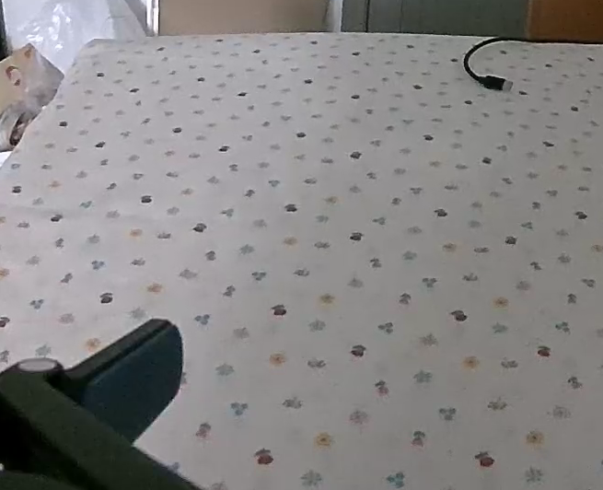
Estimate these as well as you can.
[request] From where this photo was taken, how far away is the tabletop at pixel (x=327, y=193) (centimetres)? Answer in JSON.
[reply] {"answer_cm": 41.5}
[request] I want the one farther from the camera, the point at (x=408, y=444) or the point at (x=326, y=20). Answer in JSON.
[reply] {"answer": "point at (x=326, y=20)"}
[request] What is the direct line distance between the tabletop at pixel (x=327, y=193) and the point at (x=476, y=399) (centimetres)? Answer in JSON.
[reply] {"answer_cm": 17.1}
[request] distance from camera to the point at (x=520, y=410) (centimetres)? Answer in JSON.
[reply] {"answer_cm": 28.1}
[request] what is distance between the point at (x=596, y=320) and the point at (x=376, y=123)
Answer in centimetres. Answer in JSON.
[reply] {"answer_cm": 22.4}
